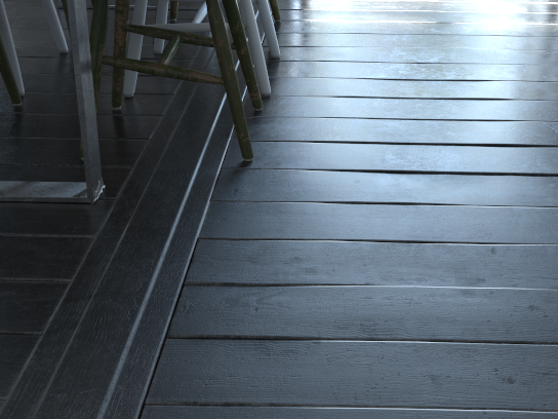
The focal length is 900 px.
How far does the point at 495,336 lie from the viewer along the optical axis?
154cm

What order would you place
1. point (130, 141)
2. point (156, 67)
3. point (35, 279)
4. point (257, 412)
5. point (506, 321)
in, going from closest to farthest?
point (257, 412) → point (506, 321) → point (35, 279) → point (156, 67) → point (130, 141)

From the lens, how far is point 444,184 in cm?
209

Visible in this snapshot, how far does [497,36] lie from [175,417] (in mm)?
2248

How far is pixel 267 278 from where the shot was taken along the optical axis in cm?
172

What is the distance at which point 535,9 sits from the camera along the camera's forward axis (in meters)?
3.55

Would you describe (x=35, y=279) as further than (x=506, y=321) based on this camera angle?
Yes

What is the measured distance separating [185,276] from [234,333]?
0.22 meters

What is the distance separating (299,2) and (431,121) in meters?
1.42

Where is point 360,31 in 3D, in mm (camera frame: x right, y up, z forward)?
(300, 655, 3272)

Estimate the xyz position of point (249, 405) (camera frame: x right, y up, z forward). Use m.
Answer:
(-0.04, -0.29, 1.40)

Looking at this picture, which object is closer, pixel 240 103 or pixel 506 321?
pixel 506 321

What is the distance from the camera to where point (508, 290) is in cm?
166

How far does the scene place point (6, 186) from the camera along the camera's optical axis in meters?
2.08

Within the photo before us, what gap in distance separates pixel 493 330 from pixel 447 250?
0.94 feet

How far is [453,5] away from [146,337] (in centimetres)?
249

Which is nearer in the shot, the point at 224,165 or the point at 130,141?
the point at 224,165

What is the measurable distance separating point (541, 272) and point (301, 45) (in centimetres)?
161

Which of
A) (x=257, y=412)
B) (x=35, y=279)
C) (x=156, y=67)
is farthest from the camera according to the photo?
(x=156, y=67)

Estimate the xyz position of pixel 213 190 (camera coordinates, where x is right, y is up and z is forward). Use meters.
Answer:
(-0.15, 0.04, 2.08)

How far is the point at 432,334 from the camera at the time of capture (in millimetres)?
1547

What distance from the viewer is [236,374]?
1466 millimetres

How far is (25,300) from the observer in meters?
1.68
